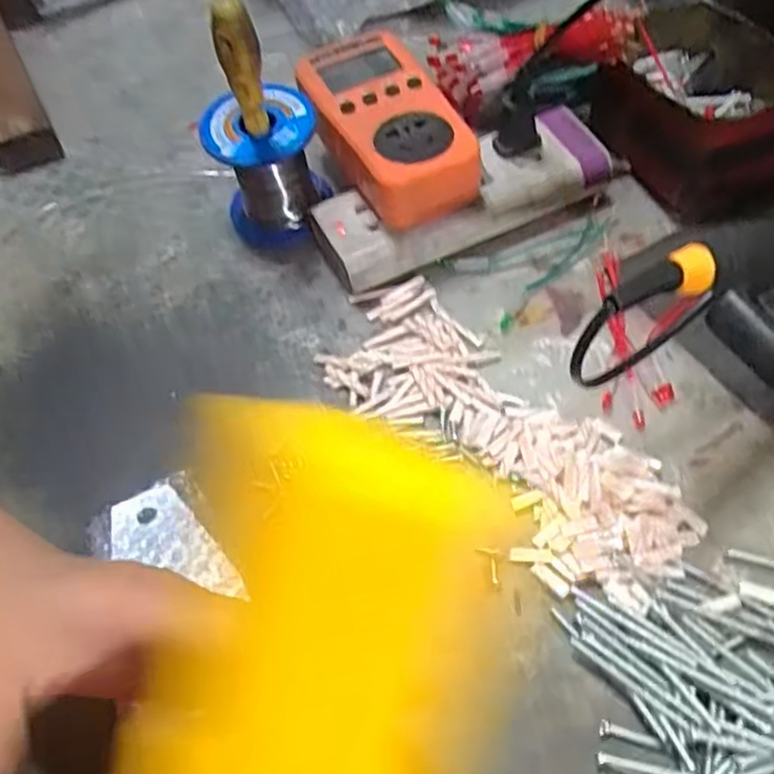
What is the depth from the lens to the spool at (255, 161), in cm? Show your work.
Opposite edges: (232, 91), (270, 251)
True size across the line of sight ≈ 9.5 cm
Apparent size = √((270 - 232)² + (251 - 91)²) = 164 px
Focal length ≈ 700 px
Depth = focal length × true size / apparent size = 700 × 9.5 / 164 = 40.5 cm
